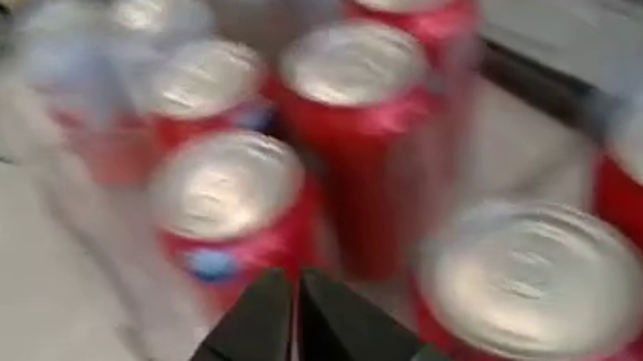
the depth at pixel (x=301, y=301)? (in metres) Pixel (x=301, y=301) sits about 0.101 metres away.
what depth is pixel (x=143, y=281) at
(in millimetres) The camera is 356 millimetres from pixel (x=143, y=281).
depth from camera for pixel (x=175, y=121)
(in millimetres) It's 261 millimetres away.
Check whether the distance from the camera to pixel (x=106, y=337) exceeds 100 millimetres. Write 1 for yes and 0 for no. 1
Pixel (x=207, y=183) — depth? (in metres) Close to 0.226 metres.
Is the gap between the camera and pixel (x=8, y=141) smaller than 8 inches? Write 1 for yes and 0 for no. 0
